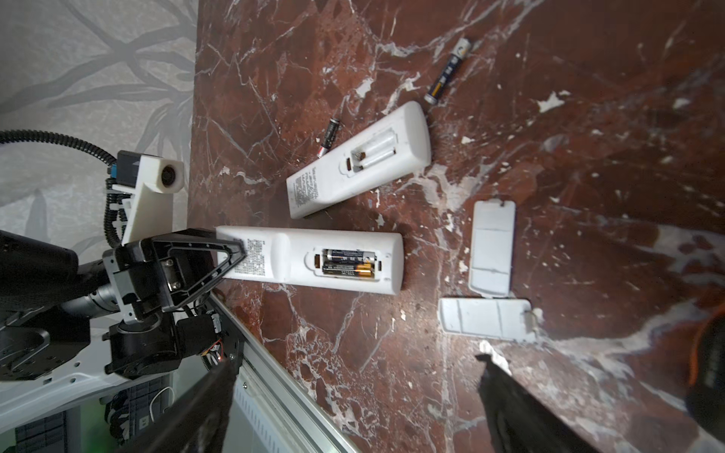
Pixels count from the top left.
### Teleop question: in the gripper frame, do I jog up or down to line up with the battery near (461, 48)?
Up.

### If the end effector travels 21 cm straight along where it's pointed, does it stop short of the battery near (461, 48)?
No.

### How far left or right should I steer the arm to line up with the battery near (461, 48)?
Right: 3.2 in.

